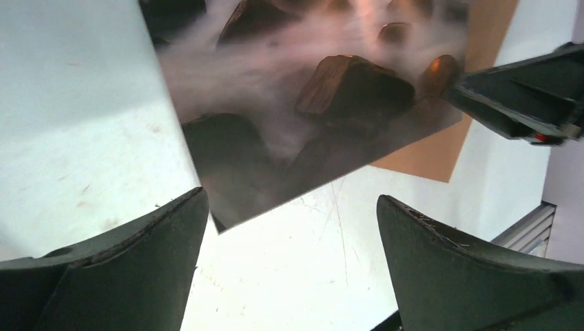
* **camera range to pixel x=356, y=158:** 11.0 inches
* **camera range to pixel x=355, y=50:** 9.6 inches
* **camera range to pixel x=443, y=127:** 13.1 inches
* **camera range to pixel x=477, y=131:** 14.5 inches
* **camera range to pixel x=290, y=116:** 9.2 inches
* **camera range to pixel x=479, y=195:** 16.4 inches
